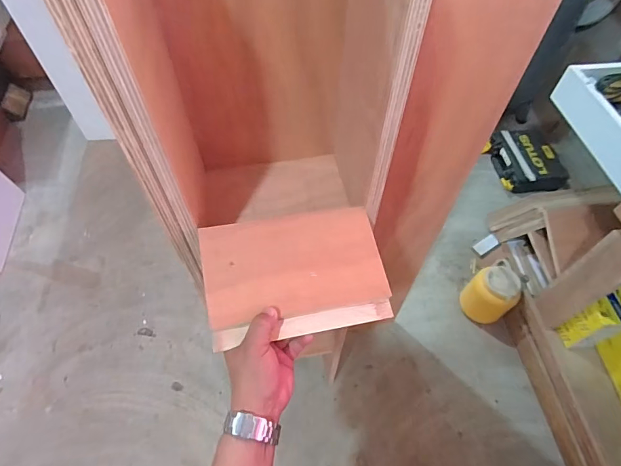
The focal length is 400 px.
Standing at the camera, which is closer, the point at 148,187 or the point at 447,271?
the point at 148,187

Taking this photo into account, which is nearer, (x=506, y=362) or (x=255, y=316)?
(x=255, y=316)

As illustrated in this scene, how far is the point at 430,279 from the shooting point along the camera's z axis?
1.531 m

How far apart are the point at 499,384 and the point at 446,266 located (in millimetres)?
452

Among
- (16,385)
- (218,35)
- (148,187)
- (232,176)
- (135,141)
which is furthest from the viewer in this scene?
(16,385)

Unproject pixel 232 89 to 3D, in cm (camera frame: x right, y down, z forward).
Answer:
(-10.2, -18.8, 52.3)

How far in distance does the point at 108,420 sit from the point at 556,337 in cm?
144.0

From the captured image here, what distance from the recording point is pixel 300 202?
0.616 metres

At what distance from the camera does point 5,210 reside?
4.995 feet

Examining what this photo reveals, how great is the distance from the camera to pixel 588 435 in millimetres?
1112

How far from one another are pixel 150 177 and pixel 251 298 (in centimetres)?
17.3

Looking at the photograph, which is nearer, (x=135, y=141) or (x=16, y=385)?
(x=135, y=141)

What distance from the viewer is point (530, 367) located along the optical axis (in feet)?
4.405

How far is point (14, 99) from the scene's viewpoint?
1.750 meters

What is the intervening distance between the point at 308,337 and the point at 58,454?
3.973 feet

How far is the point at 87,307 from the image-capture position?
4.759 feet

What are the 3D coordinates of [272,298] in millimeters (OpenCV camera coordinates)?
(-44, 77, 467)

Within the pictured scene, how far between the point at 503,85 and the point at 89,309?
147.5 cm

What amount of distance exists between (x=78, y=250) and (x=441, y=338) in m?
1.419

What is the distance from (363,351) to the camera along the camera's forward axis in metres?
1.378

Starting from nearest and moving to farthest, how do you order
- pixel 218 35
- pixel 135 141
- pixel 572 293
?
pixel 135 141 < pixel 218 35 < pixel 572 293

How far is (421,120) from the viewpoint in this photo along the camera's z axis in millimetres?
632

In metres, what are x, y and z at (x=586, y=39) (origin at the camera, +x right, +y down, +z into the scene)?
(1.090, -0.764, 1.569)
